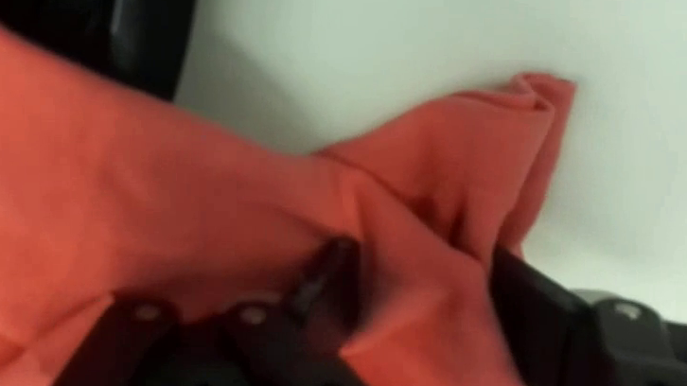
- Give me the range from the camera to the point at column 7, row 179. In cm, please. Round it. Don't use digits.
- Thirteen centimetres
- Any idea how far the point at column 679, row 90 is from the point at column 263, row 312? In cm, please. Round it. Don't use digits.
- Eleven centimetres
- Could you estimate how far the point at column 679, row 90 is from the camera? In cm, please. Round it. Don't use digits.
- Sixteen centimetres
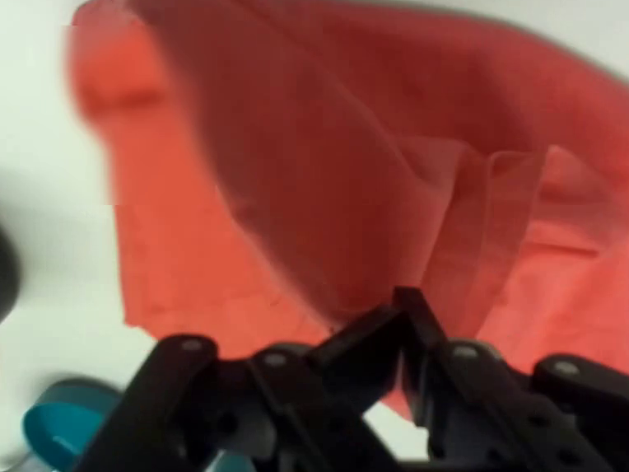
- Give me the range from the camera to the point at column 65, row 67. In cm, please. Round it. Don't use digits.
- Thirty-two centimetres
- Any idea how far the point at column 469, row 394 is from the point at column 65, row 67? In cm, please. Round it. Don't use digits.
- Twenty-nine centimetres
- Could you estimate how far the point at column 469, row 394 is from the camera? In cm, please. Round it. Don't use digits.
- Eleven centimetres
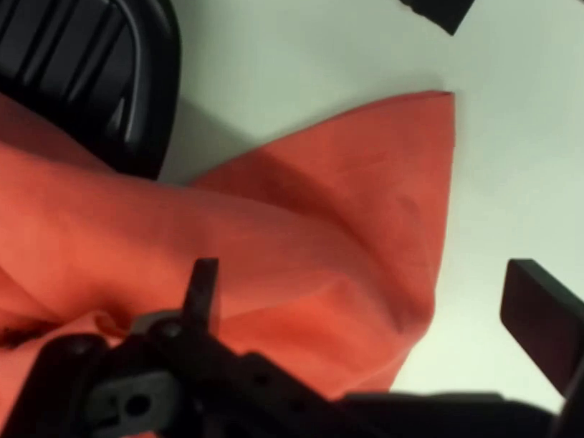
- Give me the range from the camera to the point at column 480, row 336. In cm, please. Round it. Don't use digits.
- Twenty-three centimetres
- Any idea how far the point at column 503, row 403 is from the point at column 171, row 36? In cm, please. Round it. Don't use digits.
- Fourteen centimetres
- Could you estimate how far the point at column 171, row 36 is from the camera? In cm, please. Round it. Don't use digits.
- Seventeen centimetres
